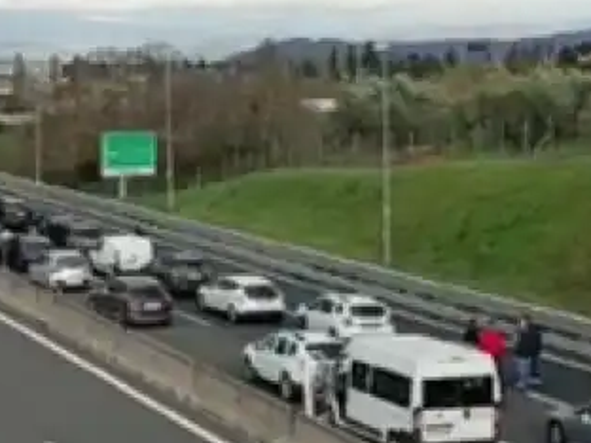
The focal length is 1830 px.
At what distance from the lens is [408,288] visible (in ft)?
142

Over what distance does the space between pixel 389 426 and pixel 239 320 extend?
1423cm

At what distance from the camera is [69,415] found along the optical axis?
96.1 ft

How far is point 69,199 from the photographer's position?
7200 centimetres

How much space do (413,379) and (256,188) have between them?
50.7 m

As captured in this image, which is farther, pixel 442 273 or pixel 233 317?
pixel 442 273

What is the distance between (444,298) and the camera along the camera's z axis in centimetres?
4167

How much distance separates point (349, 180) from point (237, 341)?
115 feet

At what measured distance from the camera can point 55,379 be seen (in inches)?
1291

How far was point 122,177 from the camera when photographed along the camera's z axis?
7605cm

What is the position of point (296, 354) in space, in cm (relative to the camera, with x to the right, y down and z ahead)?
(2, 219, 3009)

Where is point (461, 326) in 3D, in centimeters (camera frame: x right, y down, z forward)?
(354, 225, 3908)

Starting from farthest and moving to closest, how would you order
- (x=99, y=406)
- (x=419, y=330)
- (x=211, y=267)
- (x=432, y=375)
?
(x=211, y=267) → (x=419, y=330) → (x=99, y=406) → (x=432, y=375)

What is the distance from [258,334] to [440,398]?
45.0 feet

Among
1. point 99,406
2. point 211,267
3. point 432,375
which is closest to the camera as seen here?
point 432,375

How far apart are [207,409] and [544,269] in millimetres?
25570

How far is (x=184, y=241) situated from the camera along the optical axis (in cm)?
5725

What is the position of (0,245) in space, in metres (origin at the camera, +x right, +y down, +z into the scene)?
(-8.18, 0.66, 50.91)

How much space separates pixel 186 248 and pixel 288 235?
30.4ft

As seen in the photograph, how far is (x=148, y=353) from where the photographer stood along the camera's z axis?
3262 centimetres

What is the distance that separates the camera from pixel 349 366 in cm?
2716

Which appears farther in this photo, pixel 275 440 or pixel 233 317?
pixel 233 317

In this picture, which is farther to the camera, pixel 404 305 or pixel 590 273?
pixel 590 273
